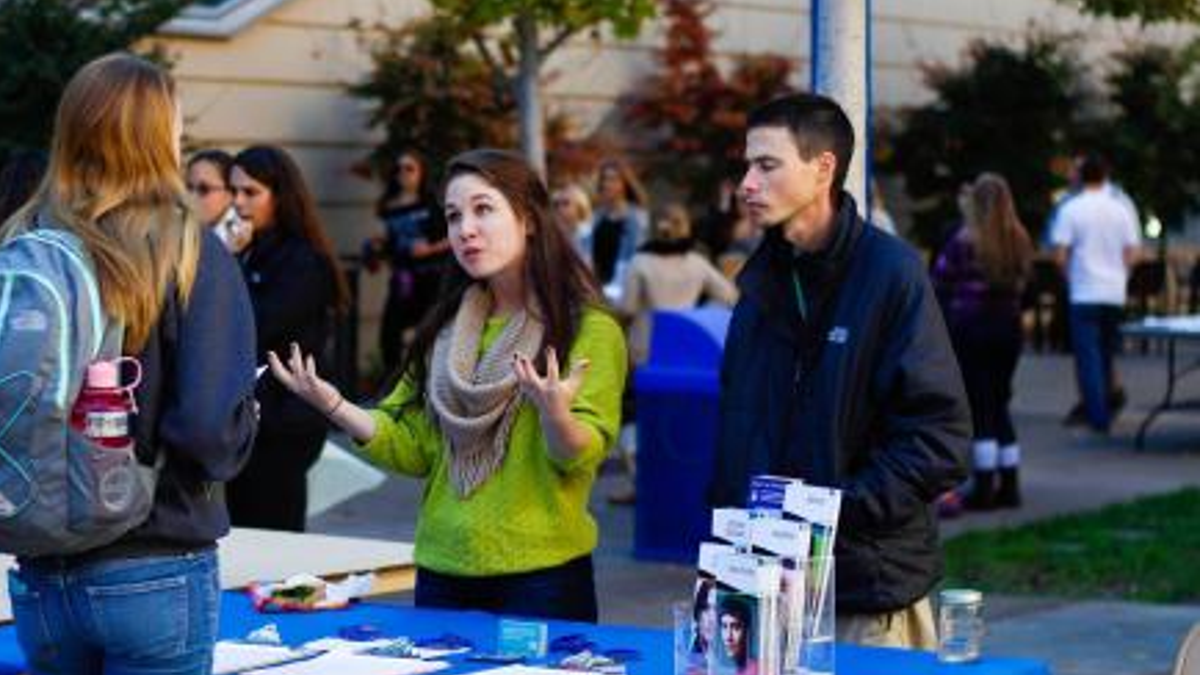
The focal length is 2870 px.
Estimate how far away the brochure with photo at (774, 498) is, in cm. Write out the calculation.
Endpoints: (750, 481), (800, 481)
Actual size ≈ 9.3 cm
Size in pixels = 800 - 750 = 50 px
Distance from the camera = focal length * actual size / size in pixels = 2870 * 9.3 / 50 = 533.8 cm
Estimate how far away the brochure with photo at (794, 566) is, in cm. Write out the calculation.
Endpoints: (781, 517), (788, 674)
Actual size ≈ 29.3 cm
Size in pixels = sqrt((788 - 781)^2 + (674 - 517)^2) = 157 px
Distance from the camera = focal length * actual size / size in pixels = 2870 * 29.3 / 157 = 535.6 cm
